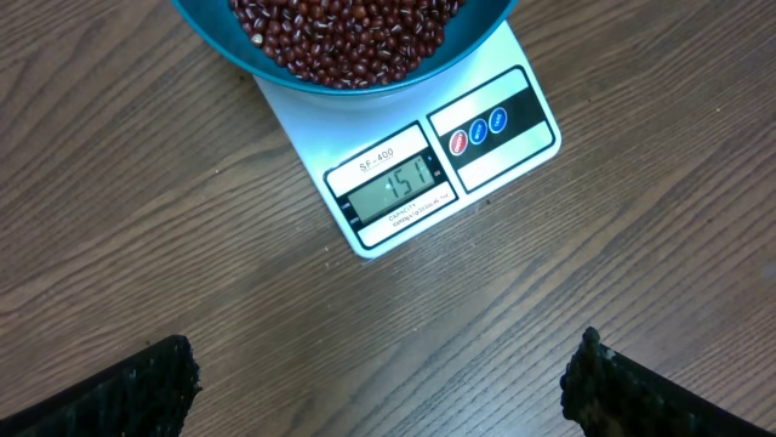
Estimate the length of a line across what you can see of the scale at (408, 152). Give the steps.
Physical size ~ 15.1 cm
Edges: (308, 172), (522, 53)
Size in pixels = sqrt((522 - 308)**2 + (172 - 53)**2) = 245 px
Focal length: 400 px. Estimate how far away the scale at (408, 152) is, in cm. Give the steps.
Distance from the camera = focal length * physical size / size in pixels = 400 * 15.1 / 245 = 24.7 cm
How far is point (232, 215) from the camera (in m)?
0.256
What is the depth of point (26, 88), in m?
0.248
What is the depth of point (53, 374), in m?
0.252
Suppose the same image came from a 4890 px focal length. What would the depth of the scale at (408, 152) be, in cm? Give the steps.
Distance from the camera = focal length * physical size / size in pixels = 4890 * 15.1 / 245 = 301.4 cm
